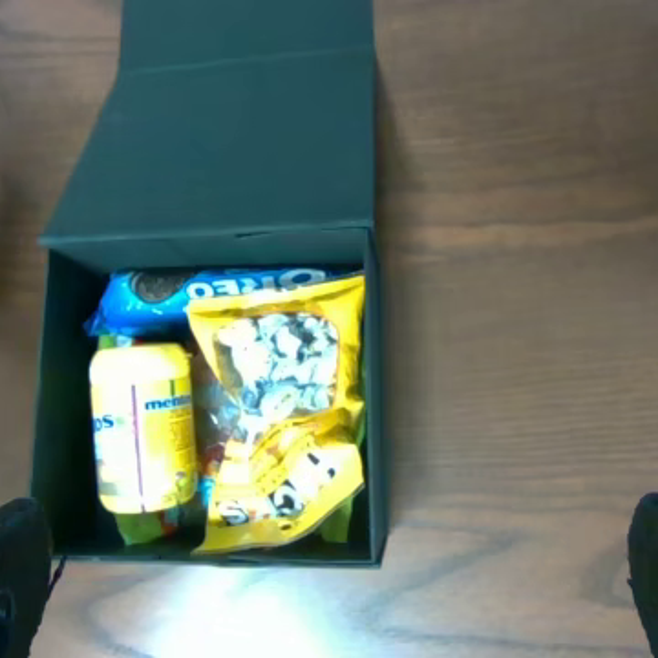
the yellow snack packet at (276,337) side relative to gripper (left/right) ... left
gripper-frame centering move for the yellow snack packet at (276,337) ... left by 33 mm; down by 78 mm
